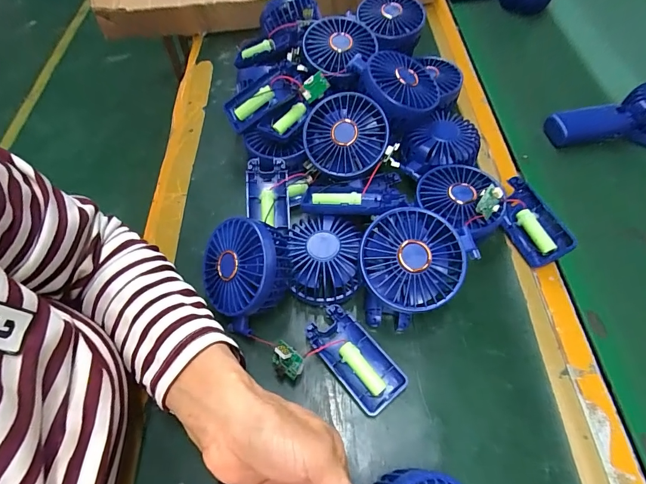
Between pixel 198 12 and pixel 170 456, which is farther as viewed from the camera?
pixel 198 12

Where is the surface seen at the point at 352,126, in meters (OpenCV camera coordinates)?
(0.029, -0.117, 0.378)

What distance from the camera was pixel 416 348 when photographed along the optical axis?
0.341m

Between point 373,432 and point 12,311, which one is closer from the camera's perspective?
point 12,311

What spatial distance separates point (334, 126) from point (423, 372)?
0.824 feet

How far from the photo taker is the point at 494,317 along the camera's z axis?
13.95 inches

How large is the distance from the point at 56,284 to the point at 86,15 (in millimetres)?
2673

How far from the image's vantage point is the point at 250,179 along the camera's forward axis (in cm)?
41.1

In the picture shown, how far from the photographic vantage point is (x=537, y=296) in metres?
0.366

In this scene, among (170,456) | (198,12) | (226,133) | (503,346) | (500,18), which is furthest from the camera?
(500,18)

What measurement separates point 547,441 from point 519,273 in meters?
0.151

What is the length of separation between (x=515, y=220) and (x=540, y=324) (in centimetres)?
10.9

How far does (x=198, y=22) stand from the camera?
60.8 centimetres

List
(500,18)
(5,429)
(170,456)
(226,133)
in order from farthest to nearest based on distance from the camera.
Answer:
(500,18) > (226,133) > (170,456) > (5,429)

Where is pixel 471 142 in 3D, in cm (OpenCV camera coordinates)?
(16.7, -11.2, 42.4)

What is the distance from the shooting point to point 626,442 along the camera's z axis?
0.297 meters

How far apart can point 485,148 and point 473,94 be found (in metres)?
0.146

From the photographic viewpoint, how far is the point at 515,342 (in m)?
0.344

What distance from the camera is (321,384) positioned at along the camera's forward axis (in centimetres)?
32.0

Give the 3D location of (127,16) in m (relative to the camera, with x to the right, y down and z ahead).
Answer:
(-0.304, -0.351, 0.573)

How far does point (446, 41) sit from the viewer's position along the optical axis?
71.3 cm

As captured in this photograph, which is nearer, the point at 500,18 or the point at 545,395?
the point at 545,395

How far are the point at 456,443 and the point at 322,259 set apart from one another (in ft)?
0.603
